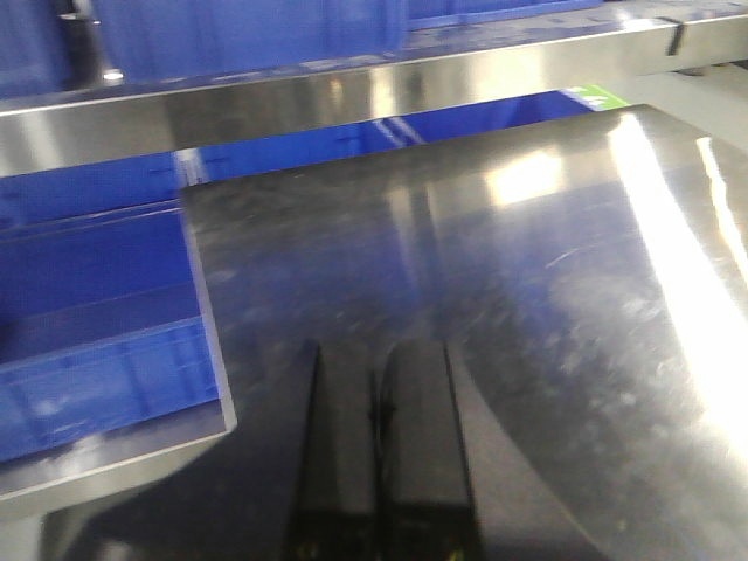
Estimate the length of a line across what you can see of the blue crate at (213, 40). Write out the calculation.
Actual size ≈ 31.2 cm
Edge pixels: (104, 40), (401, 40)
Size in pixels = 401 - 104 = 297 px
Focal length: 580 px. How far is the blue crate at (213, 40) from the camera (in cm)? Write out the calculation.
Depth = focal length * actual size / size in pixels = 580 * 31.2 / 297 = 60.9 cm
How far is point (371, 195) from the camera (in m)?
0.592
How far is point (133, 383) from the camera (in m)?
0.780
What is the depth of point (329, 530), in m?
0.075
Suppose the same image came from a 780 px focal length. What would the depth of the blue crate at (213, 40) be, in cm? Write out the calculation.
Depth = focal length * actual size / size in pixels = 780 * 31.2 / 297 = 81.9 cm
